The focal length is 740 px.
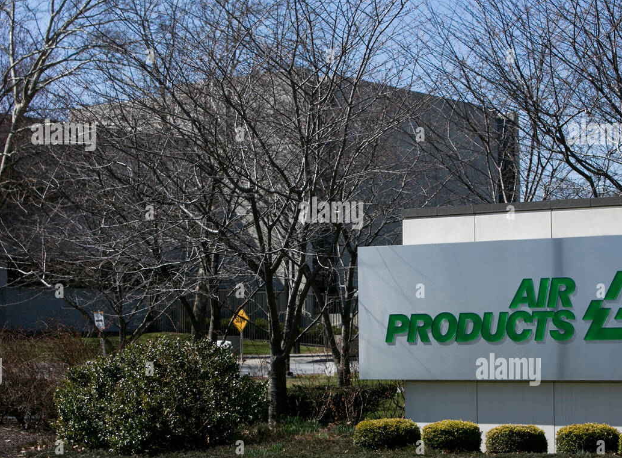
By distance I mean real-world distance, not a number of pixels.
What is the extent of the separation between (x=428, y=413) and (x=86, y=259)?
6.97 meters

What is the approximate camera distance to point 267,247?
12568 mm

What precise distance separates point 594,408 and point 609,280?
69.7 inches

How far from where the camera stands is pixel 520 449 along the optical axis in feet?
31.3

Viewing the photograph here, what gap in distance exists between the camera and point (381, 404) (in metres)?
13.2

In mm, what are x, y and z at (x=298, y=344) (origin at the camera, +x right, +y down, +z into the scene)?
(-382, 3593, 23056)

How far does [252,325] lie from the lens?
90.9ft

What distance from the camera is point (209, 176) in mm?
12033

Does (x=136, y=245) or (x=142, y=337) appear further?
(x=142, y=337)

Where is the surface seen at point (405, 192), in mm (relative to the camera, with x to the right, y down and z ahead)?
(2011, -766, 15717)

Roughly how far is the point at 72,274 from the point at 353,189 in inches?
238

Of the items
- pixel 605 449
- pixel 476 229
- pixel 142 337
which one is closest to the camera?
pixel 605 449

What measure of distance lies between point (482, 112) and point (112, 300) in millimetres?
8752

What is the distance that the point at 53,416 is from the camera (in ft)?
42.2

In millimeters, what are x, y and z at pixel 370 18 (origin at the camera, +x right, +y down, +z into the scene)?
(939, -3298, 11668)

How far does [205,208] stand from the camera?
1280 centimetres

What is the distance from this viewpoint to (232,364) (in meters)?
11.6

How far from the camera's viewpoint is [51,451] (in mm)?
10826

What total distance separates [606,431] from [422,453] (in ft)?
7.66

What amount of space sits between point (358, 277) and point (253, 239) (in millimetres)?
3622

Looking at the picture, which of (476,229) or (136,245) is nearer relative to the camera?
(476,229)

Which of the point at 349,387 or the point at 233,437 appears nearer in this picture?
the point at 233,437

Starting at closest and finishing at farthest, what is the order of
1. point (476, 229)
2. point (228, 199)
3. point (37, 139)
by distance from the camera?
point (476, 229) < point (228, 199) < point (37, 139)
